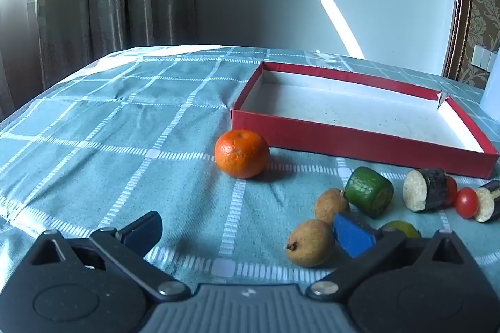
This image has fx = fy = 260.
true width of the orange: 4 cm.
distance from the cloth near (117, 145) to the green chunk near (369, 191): 24 cm.
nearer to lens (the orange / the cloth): The orange.
